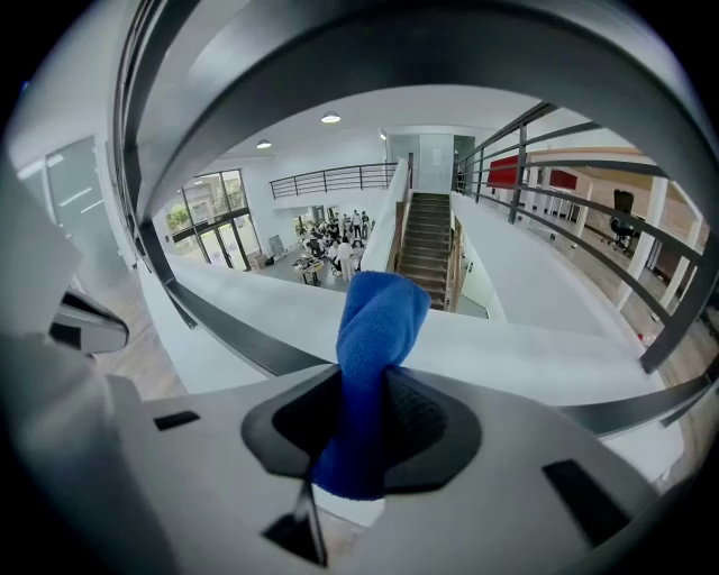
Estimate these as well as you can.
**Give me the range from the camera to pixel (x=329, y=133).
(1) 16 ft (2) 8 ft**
1

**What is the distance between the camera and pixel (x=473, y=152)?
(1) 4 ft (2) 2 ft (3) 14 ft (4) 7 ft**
4

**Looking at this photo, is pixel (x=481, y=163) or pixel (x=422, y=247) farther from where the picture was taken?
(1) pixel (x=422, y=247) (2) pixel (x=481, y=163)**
1

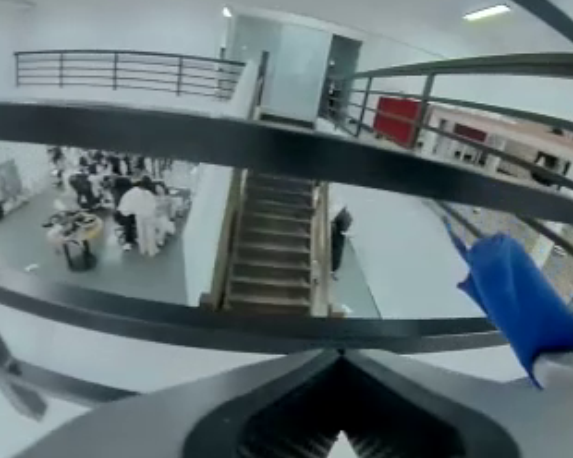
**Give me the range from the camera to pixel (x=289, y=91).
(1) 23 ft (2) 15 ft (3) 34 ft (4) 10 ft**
1

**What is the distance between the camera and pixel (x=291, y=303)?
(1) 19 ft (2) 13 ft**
2

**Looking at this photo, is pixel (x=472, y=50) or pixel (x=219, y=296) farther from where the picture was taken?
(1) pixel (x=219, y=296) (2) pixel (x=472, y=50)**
2

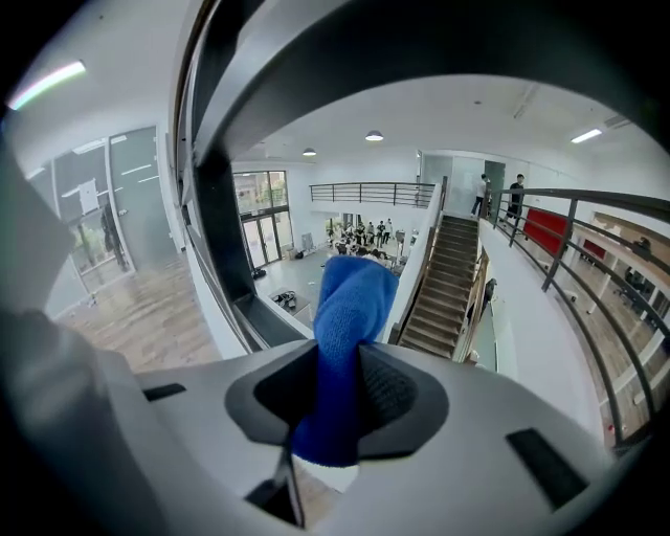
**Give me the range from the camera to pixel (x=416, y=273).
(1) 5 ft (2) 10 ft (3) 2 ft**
2

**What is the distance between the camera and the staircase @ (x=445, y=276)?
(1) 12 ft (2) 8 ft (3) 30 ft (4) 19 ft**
1

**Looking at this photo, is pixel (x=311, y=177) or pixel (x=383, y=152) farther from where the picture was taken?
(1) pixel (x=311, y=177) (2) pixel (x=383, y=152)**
1

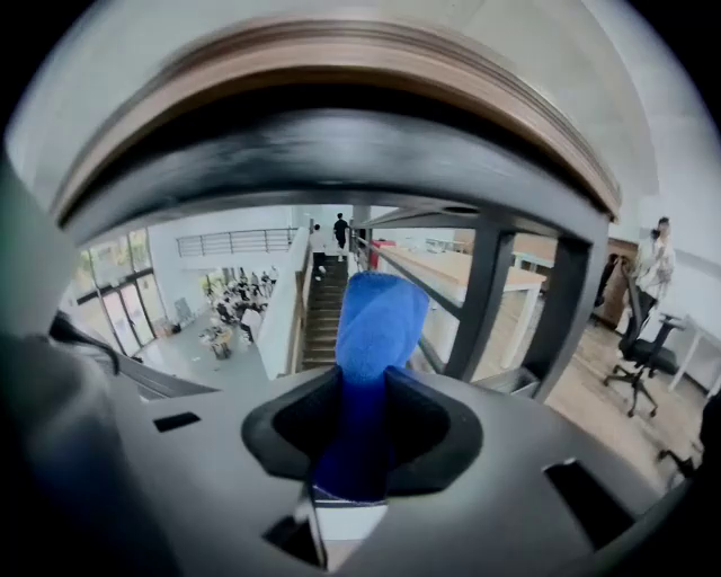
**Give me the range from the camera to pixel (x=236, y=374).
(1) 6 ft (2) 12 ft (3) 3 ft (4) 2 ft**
2

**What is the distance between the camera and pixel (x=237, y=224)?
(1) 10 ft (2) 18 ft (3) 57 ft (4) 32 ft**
2

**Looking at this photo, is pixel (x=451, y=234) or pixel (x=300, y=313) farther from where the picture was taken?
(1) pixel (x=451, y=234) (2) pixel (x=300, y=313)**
1

